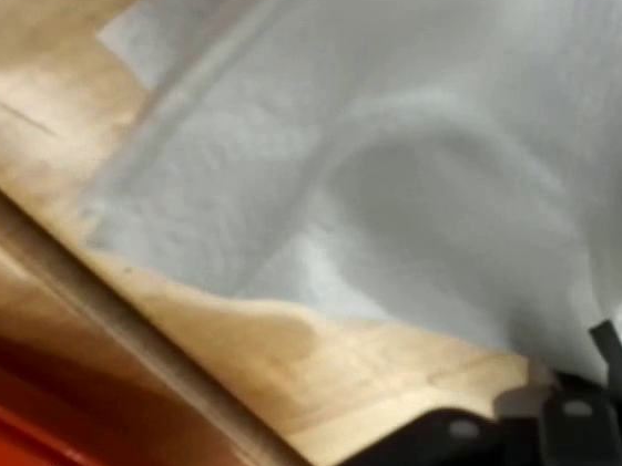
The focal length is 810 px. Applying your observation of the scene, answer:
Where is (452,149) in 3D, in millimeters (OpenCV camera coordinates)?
(24, -14, 139)

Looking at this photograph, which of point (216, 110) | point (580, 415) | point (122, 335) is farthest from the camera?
point (122, 335)

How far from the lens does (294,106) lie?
13.9cm

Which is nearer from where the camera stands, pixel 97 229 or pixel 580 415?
pixel 580 415

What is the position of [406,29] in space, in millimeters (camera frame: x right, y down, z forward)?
(15, -32, 129)

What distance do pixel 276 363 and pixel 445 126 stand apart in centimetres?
7.2

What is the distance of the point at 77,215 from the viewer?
167mm

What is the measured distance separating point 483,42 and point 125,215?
7.1cm

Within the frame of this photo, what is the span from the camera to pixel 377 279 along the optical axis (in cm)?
14.8

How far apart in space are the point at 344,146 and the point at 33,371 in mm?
101

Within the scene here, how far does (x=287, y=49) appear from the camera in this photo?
0.134 metres

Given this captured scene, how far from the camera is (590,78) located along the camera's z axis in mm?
129

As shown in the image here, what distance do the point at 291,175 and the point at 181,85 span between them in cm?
2.3

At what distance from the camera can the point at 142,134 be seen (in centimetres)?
14.7

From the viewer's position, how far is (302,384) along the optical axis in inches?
7.33

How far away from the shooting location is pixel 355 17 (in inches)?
5.11

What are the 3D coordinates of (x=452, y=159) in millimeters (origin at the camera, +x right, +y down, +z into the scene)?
(25, -13, 139)

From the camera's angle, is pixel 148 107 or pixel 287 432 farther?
pixel 287 432

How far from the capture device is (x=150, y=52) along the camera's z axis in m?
0.142

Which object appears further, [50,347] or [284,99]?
[50,347]

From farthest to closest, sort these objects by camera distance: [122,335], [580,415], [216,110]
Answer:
[122,335]
[216,110]
[580,415]

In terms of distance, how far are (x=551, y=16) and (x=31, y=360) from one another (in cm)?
13.8
